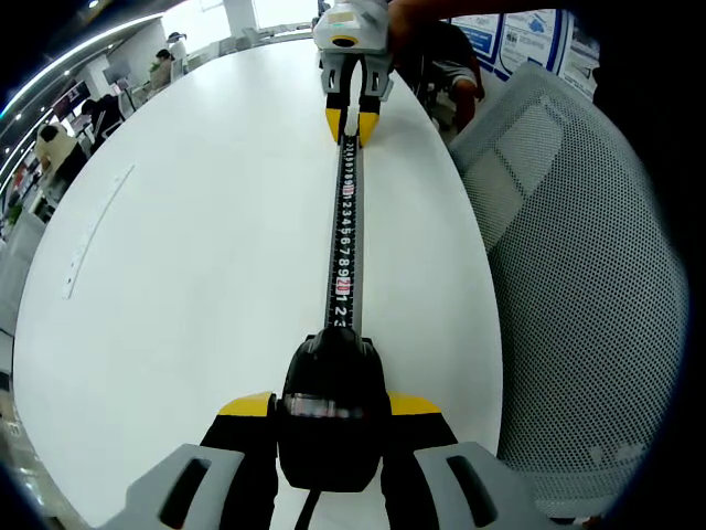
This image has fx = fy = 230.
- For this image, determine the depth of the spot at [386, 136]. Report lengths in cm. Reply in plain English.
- About 27.8 cm from the camera.
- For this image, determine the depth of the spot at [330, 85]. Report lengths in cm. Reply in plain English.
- About 21.7 cm from the camera.
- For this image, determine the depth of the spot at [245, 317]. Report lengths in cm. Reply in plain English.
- About 18.0 cm from the camera.
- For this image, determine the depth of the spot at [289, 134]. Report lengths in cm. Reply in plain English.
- About 28.6 cm from the camera.
